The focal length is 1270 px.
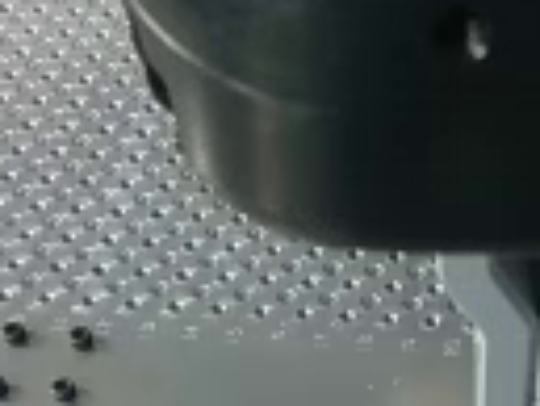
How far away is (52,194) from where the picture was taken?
661 millimetres

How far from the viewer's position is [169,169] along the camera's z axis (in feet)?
2.19

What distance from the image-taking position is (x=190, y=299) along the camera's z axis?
1.975 ft

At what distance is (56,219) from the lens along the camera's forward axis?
2.127ft

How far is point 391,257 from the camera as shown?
2.016ft

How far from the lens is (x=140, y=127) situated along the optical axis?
0.69 metres

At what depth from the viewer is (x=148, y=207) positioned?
0.65 metres

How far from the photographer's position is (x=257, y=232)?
0.64m
